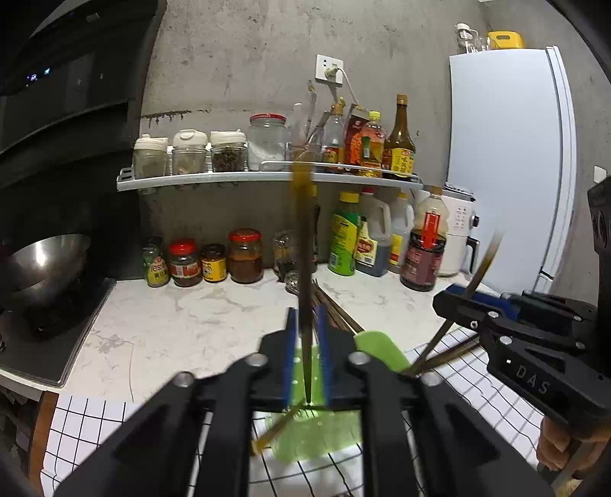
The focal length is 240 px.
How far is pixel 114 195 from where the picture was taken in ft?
1.48

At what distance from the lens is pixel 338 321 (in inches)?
18.87

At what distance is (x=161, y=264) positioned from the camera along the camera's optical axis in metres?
0.54

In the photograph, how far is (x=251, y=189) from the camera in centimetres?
60.3

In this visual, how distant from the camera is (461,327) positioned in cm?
46.0

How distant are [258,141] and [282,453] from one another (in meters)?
0.58

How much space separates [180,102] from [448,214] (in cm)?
78.6

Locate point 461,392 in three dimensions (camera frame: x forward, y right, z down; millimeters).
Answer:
(288, 268, 230)

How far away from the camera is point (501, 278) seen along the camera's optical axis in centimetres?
61.4

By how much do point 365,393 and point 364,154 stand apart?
0.62 m

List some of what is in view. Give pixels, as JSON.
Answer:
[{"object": "upright chopstick", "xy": [304, 275]}]

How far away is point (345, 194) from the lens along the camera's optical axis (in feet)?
2.08

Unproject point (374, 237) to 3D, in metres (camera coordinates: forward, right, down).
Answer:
(0.679, 0.208, -0.061)

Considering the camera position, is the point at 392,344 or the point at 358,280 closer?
the point at 392,344

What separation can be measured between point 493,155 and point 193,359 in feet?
3.46

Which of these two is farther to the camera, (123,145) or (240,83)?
(240,83)

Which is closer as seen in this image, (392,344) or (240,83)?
(392,344)

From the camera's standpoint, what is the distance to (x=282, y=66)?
49.2 cm
